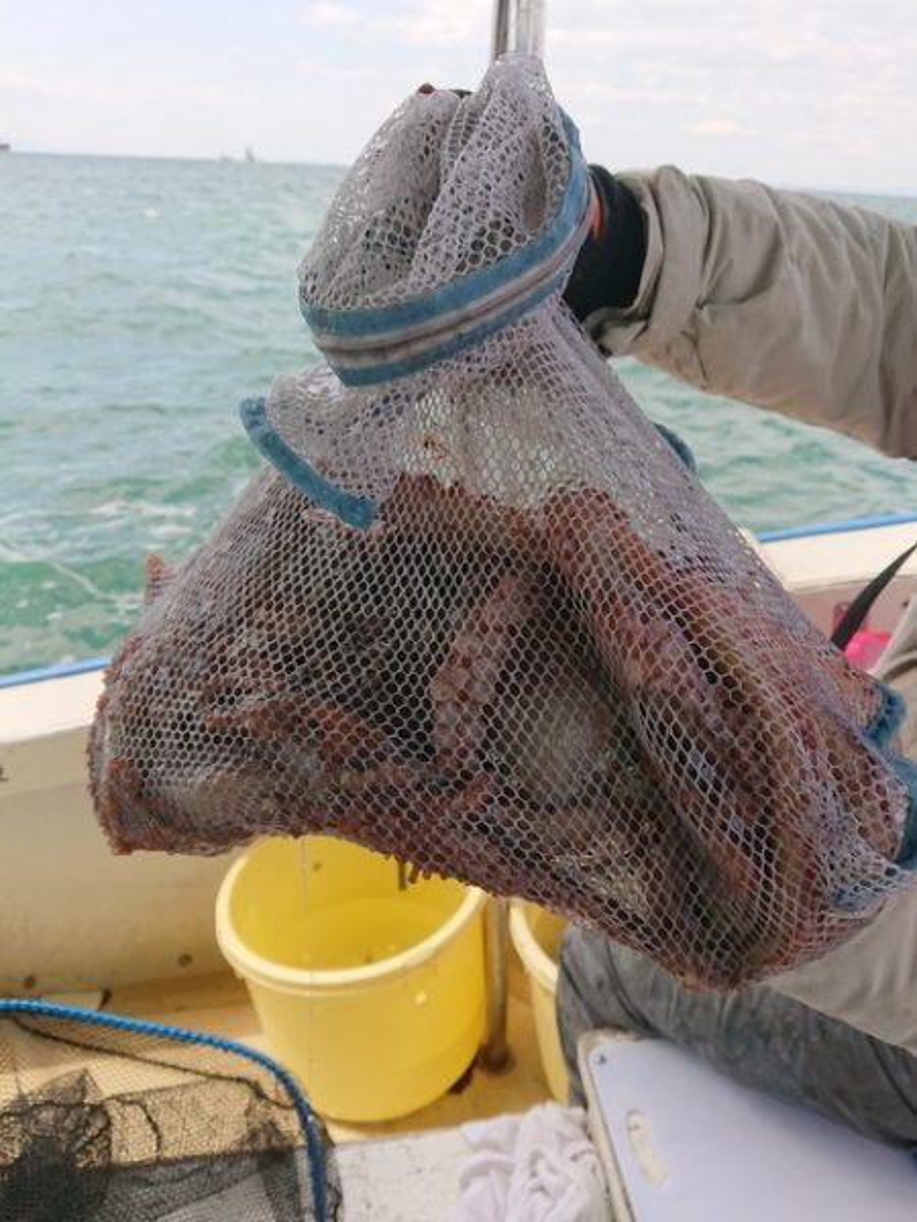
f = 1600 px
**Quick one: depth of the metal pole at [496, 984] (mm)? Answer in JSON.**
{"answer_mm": 1937}

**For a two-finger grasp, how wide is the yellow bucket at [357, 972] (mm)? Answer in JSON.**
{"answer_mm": 291}

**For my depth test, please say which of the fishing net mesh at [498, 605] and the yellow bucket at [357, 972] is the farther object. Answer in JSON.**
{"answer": "yellow bucket"}

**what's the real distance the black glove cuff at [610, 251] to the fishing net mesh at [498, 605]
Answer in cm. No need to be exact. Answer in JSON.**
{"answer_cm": 34}

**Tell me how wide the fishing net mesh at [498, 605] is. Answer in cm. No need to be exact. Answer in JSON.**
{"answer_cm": 50}

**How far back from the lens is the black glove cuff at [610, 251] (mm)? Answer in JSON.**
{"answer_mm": 1165}

